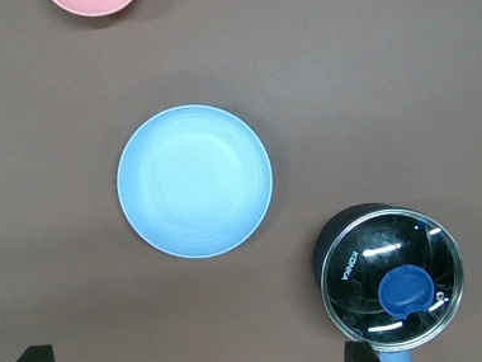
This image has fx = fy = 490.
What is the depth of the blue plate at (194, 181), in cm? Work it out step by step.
Actual size ≈ 20.2 cm
Edge pixels: (117, 182), (273, 182)
Size in pixels = 273 - 117 = 156 px
Distance = focal length × actual size / size in pixels = 490 × 20.2 / 156 = 63.4 cm
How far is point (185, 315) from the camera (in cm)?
67.3
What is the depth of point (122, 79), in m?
0.65
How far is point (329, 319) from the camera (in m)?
0.68
